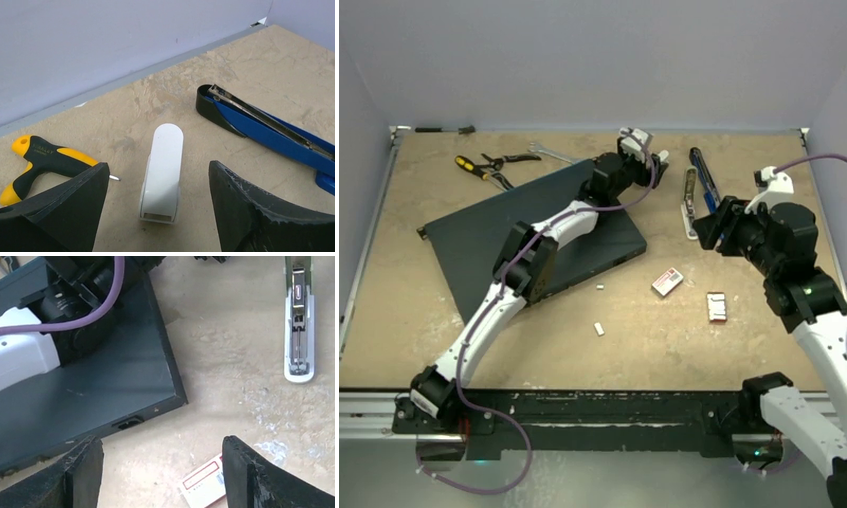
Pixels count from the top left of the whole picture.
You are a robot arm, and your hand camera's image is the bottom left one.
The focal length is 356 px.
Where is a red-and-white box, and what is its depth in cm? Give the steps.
Position in the image: (203, 483)
Opposite edges: (197, 468), (218, 500)
Span in the image = √((218 − 197)² + (500 − 468)²) = 38 px
True span ≈ 3.9 cm
Distance = focal length × true span ÷ span in the image = 356 × 3.9 ÷ 38 = 36.5 cm
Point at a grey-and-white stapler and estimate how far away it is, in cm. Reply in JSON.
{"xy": [299, 298], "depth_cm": 35.8}
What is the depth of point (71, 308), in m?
0.370
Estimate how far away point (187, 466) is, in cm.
39.6
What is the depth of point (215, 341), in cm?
42.2
